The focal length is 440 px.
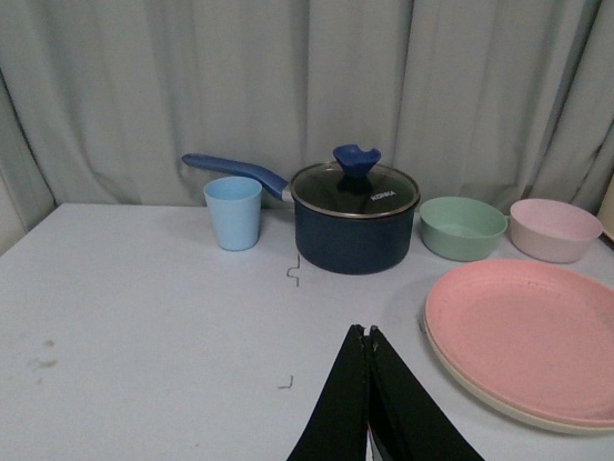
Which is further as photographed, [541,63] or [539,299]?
[541,63]

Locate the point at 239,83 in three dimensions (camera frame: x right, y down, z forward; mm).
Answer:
(-90, -195, 592)

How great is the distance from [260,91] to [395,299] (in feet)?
1.073

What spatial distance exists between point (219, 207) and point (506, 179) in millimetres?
436

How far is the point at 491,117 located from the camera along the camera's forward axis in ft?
2.021

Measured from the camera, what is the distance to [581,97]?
584mm

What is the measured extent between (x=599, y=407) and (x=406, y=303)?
0.684 feet

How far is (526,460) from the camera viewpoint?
34.6 cm

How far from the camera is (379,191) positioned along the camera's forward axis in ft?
1.837

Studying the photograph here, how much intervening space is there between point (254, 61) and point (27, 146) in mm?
365

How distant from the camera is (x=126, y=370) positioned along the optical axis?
43.1cm

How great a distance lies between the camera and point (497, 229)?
614 mm

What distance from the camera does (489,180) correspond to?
0.681 m

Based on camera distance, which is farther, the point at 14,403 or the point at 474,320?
the point at 474,320

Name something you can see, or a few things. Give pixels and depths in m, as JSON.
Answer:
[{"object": "pink plate", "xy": [550, 334], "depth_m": 0.460}]

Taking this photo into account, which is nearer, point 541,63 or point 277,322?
point 277,322

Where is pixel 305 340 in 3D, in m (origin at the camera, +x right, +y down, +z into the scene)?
(-0.001, 0.116, 0.467)

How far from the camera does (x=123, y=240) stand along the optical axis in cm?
64.7
